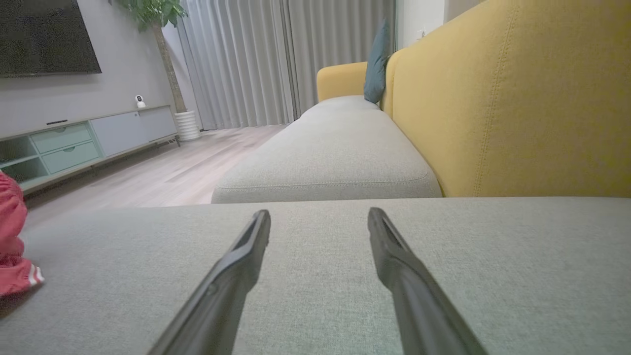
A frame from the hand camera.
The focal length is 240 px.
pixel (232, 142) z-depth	111.2 in
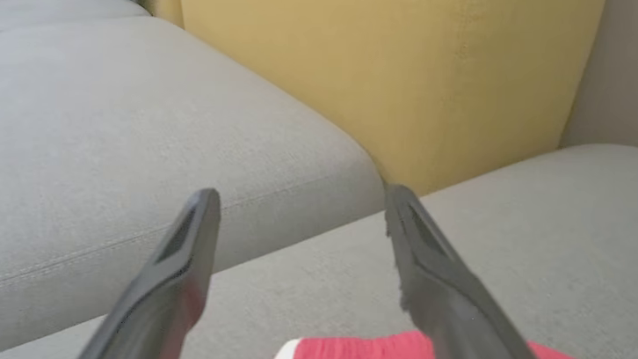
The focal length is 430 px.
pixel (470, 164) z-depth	23.6 in
